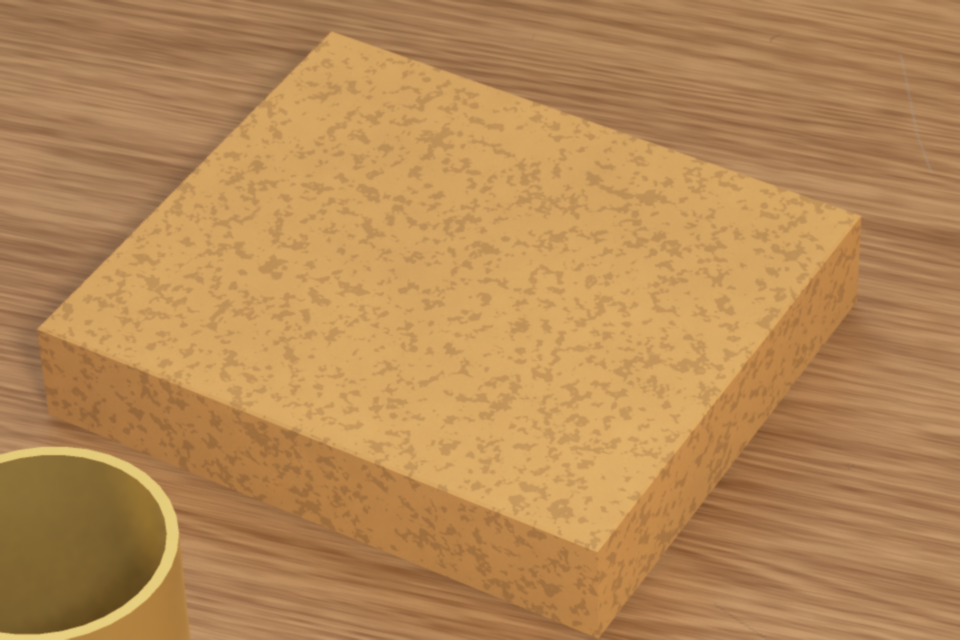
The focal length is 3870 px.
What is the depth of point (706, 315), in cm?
109.7
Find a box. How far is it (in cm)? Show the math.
Position in the image: (456, 327)
Edge pixels: (167, 198), (752, 436)
Span in pixels = sqrt((752 - 167)^2 + (436 - 198)^2) = 632 px
Real span ≈ 18.7 cm
Depth = focal length * real span / span in pixels = 3870 * 18.7 / 632 = 114.5 cm
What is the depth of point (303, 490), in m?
1.081
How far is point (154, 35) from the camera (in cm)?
125.7
